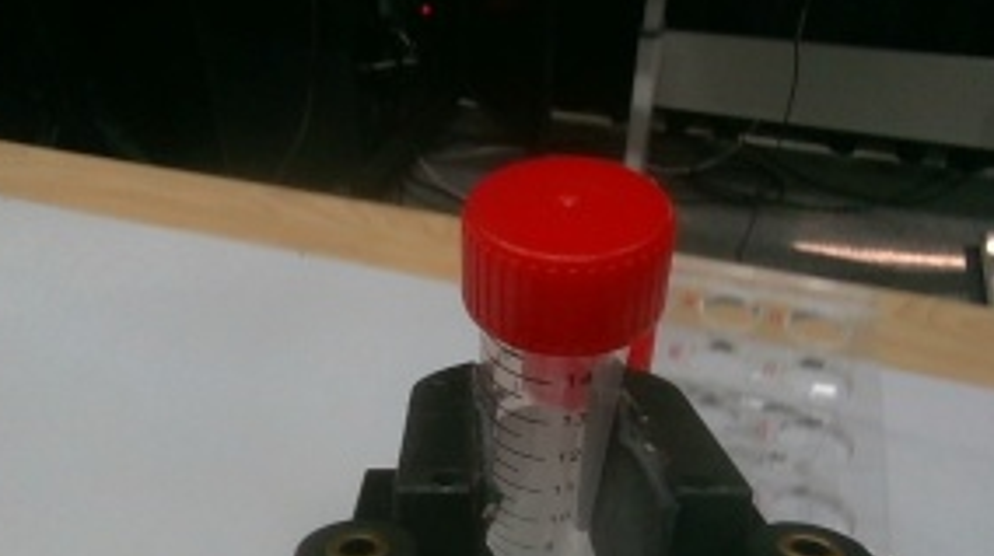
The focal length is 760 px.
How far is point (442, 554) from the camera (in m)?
0.07
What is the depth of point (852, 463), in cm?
17.2
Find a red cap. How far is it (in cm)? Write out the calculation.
Pixel: (572, 218)
Endpoints: (467, 257), (670, 257)
Size in the image = 670 - 467 = 203 px
Actual size ≈ 1.6 cm
Distance = focal length × actual size / size in the image = 760 × 1.6 / 203 = 6.0 cm
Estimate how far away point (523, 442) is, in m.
0.08
